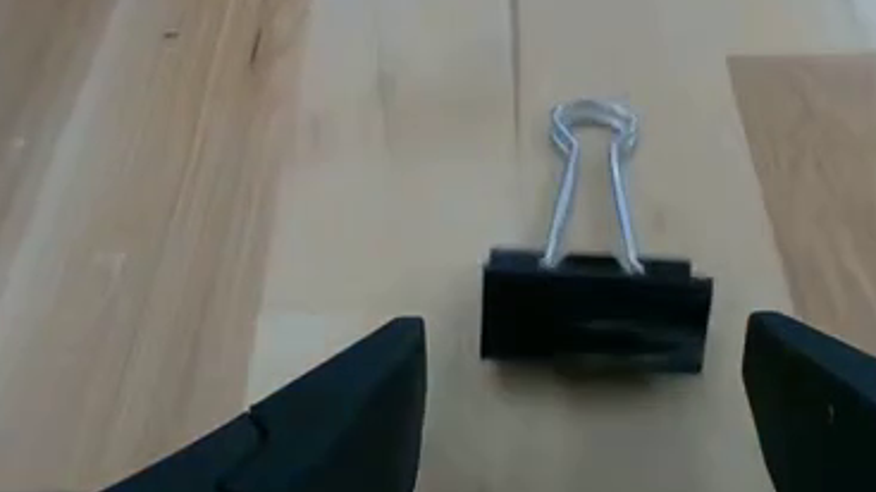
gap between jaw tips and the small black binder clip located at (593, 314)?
approx. 0.9 cm
